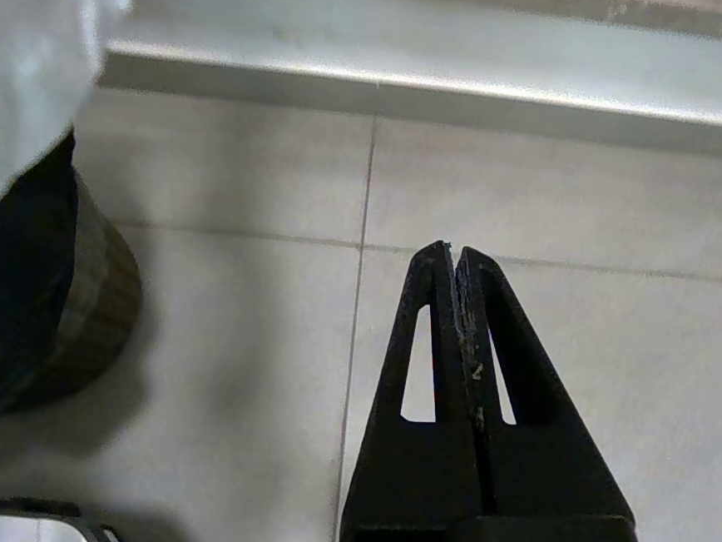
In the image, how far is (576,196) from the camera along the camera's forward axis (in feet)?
2.62

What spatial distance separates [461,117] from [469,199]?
139mm

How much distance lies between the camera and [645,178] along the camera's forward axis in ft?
2.67

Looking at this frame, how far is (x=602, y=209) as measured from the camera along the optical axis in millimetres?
791

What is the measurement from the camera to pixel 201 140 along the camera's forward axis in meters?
0.84

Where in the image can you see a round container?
(94,309)

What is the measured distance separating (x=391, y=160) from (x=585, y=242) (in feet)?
1.04

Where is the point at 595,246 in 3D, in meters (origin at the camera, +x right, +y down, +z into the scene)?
(0.347, -0.036, 0.764)

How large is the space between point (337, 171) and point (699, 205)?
567mm

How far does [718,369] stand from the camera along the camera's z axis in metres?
0.69

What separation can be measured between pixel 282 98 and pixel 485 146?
32.6cm

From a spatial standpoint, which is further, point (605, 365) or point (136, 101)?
point (136, 101)

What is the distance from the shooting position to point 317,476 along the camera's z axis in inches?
25.01

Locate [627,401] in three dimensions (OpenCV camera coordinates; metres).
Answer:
(0.349, 0.171, 0.669)

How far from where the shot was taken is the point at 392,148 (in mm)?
837

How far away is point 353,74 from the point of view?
0.79 metres

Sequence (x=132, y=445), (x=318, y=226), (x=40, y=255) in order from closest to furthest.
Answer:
1. (x=40, y=255)
2. (x=132, y=445)
3. (x=318, y=226)

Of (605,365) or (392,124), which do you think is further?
(392,124)
